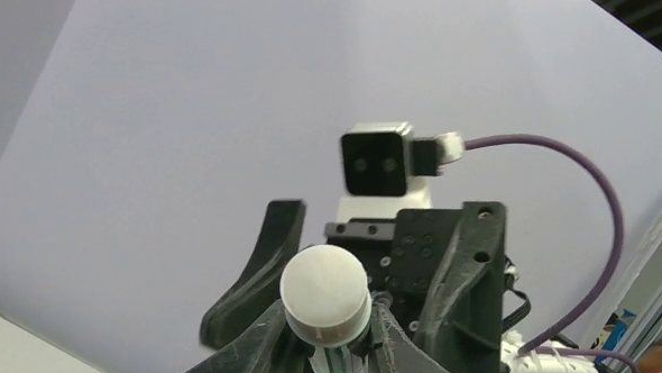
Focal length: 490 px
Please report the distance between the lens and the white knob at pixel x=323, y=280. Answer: Roughly 9.7 cm.
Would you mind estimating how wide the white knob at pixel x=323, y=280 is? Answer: I'd estimate 1.8 cm.
